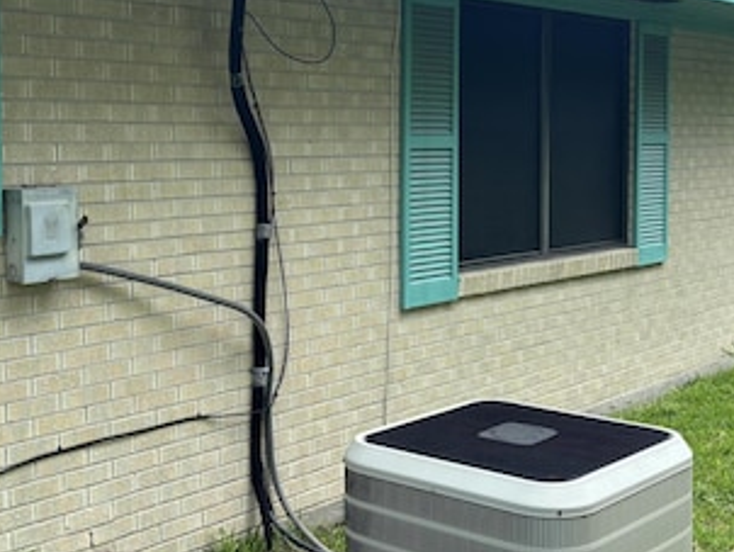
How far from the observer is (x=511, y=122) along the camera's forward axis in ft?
19.1

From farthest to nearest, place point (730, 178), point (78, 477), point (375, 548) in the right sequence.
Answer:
1. point (730, 178)
2. point (78, 477)
3. point (375, 548)

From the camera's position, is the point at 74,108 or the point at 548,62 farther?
the point at 548,62

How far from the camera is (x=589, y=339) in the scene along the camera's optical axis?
647cm

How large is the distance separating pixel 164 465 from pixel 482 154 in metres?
2.38

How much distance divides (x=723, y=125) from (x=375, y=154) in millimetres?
3654

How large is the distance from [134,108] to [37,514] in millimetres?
1385

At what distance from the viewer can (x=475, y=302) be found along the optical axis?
558 centimetres

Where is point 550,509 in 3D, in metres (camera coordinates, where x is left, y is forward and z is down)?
(-0.44, 2.86, 0.56)

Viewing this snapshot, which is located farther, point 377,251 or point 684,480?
point 377,251

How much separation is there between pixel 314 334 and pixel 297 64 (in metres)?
1.10

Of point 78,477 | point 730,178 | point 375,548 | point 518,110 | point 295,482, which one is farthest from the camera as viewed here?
point 730,178

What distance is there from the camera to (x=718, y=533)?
15.7 feet

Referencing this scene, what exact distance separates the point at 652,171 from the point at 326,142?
9.28 ft

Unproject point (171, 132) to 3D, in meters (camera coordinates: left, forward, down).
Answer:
(0.70, 4.02, -0.51)

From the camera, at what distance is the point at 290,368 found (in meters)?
4.60

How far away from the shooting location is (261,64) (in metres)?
4.31

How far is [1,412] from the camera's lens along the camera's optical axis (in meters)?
3.55

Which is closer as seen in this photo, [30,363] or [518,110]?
[30,363]

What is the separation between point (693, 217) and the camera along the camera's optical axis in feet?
24.4

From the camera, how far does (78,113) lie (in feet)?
12.1

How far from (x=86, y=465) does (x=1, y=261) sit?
785 millimetres

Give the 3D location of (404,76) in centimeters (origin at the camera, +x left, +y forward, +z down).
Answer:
(-16, 500, -87)
